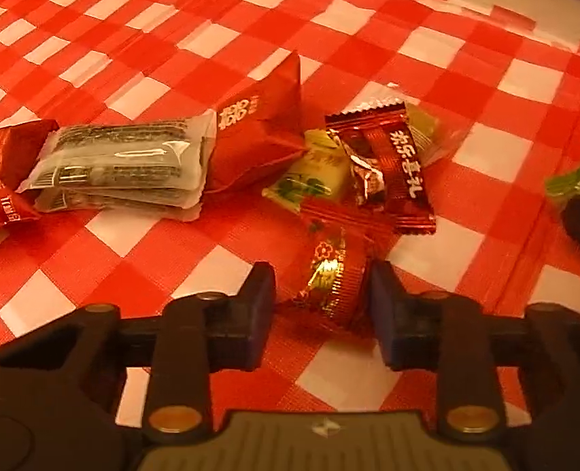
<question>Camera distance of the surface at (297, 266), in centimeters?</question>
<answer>18.3 centimeters.</answer>
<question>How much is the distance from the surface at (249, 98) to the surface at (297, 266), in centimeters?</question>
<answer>7.0 centimeters.</answer>
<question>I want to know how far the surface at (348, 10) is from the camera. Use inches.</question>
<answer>10.7 inches.</answer>
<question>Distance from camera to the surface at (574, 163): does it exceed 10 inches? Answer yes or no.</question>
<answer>No.</answer>
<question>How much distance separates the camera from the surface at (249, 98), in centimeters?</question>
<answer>19.7 centimeters.</answer>
